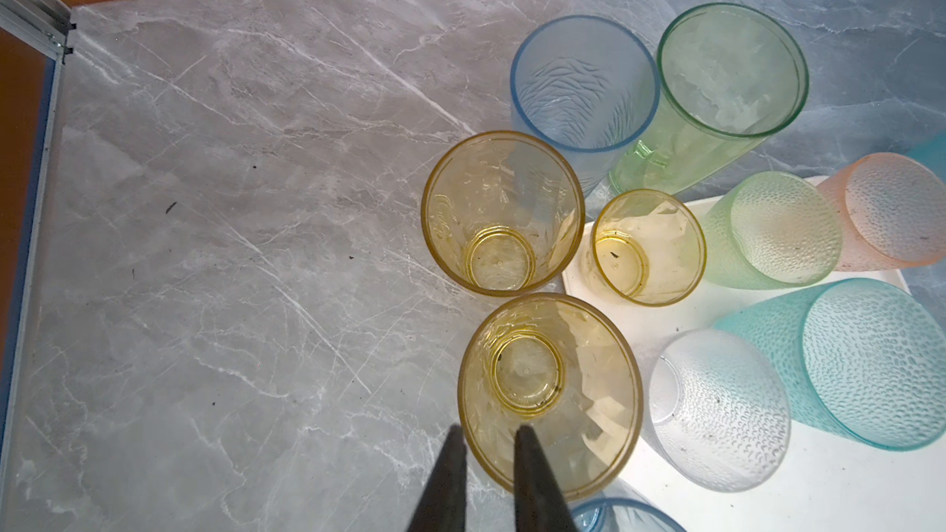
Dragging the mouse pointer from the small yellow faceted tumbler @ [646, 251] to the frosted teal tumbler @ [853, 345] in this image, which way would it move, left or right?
Right
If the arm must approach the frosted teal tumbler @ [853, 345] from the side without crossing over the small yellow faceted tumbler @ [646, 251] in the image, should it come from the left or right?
Right
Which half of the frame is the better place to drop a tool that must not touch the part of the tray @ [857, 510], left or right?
Left
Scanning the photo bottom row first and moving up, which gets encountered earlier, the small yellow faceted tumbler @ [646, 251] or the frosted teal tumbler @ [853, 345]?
The frosted teal tumbler
